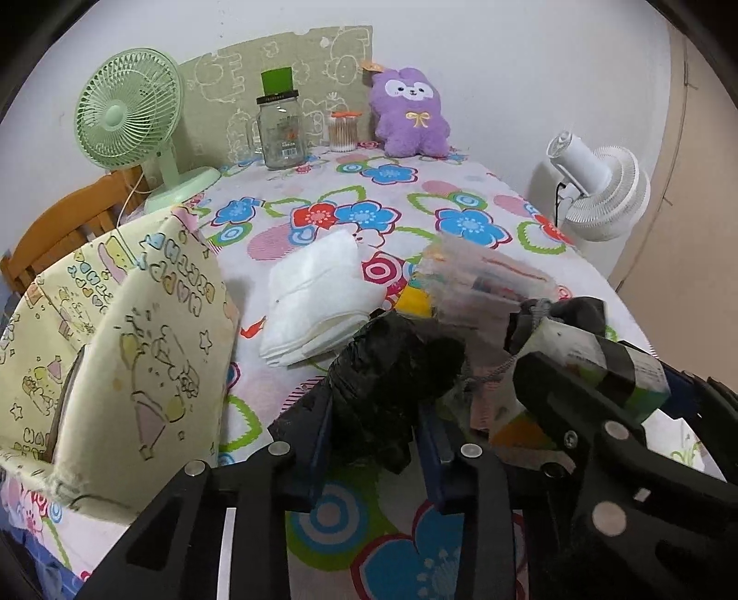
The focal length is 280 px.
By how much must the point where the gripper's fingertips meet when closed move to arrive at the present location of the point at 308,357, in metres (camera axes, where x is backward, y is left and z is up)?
(-0.025, 0.035, 0.016)

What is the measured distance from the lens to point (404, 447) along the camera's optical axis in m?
0.100

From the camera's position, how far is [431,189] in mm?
333

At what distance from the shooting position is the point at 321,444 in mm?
80

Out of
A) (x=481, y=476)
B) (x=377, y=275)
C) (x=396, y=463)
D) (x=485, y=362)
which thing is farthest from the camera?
(x=377, y=275)

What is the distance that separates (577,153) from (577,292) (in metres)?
0.480

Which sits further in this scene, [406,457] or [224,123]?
[224,123]

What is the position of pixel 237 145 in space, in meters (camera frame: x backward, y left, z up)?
(-0.479, 0.293, 0.387)

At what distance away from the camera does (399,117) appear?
0.395m

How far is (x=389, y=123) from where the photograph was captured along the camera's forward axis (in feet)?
1.329

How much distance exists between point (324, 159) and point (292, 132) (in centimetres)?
8.1

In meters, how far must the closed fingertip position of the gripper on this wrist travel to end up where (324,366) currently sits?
0.048

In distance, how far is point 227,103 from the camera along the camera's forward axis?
15.75 inches

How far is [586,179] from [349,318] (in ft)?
2.224

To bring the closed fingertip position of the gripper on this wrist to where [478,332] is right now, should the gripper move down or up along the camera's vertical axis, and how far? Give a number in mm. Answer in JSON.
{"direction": "up", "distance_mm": 30}

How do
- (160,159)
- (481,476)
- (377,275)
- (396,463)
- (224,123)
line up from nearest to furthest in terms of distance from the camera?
(481,476)
(396,463)
(377,275)
(160,159)
(224,123)

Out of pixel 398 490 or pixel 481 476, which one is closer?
pixel 481 476

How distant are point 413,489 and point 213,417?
10.8 cm

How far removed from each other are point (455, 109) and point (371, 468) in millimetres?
688

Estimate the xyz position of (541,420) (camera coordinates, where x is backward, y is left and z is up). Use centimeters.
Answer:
(-7.2, -5.2, -3.0)

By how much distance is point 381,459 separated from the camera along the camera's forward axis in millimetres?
98

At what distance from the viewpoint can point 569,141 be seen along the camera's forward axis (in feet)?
1.346

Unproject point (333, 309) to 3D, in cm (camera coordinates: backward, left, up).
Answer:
(-14.6, 2.0, 0.7)

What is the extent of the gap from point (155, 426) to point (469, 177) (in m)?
0.451

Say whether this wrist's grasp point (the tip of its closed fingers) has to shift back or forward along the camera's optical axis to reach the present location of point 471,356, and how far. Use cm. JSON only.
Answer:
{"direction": "forward", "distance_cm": 2.5}

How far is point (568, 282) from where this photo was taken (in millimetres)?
213

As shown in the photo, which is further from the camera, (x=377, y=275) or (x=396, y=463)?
(x=377, y=275)
